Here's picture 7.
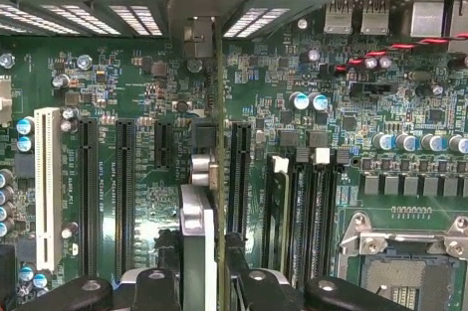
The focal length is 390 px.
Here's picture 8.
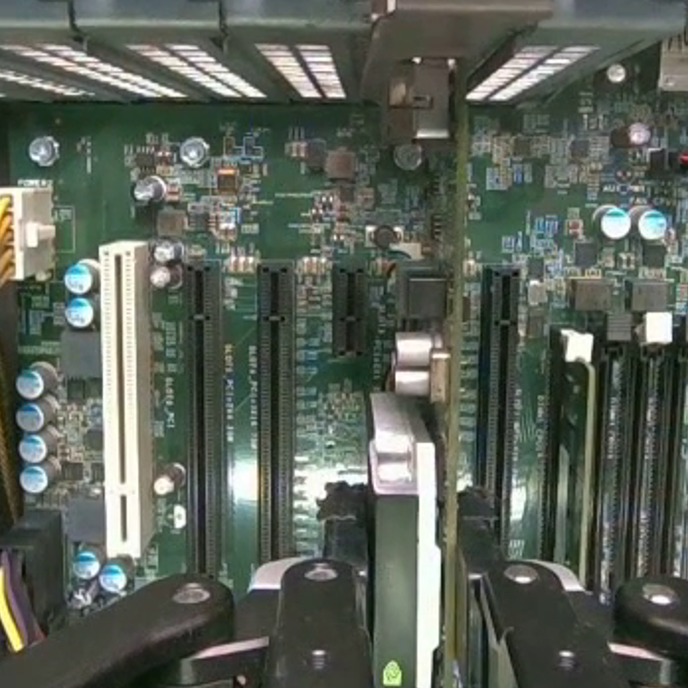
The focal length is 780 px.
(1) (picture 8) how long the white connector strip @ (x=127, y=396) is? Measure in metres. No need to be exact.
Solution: The longest visible dimension of the white connector strip @ (x=127, y=396) is 0.09 meters.
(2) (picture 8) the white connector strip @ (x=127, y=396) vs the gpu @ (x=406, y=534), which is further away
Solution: For the white connector strip @ (x=127, y=396) versus the gpu @ (x=406, y=534), the deeper object is the white connector strip.
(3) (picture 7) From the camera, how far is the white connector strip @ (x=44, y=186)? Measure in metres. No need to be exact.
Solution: The distance from the camera to the white connector strip @ (x=44, y=186) is 0.20 meters.
